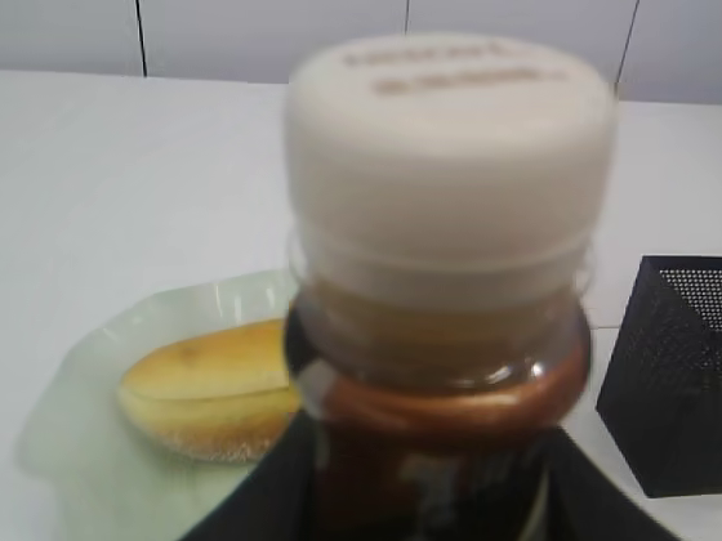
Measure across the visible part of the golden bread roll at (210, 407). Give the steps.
True size ≈ 6.2 cm
Edge pixels: (195, 338), (222, 460)
Size in the image = √((222 − 195)² + (460 − 338)²) = 125 px
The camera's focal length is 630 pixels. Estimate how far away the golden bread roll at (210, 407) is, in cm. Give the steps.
Distance = focal length × true size / size in the image = 630 × 6.2 / 125 = 31.2 cm
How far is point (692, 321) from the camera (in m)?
0.299
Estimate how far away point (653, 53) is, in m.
1.149
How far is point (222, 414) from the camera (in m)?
0.300
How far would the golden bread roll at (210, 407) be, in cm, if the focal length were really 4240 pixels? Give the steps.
Distance = focal length × true size / size in the image = 4240 × 6.2 / 125 = 210.3 cm
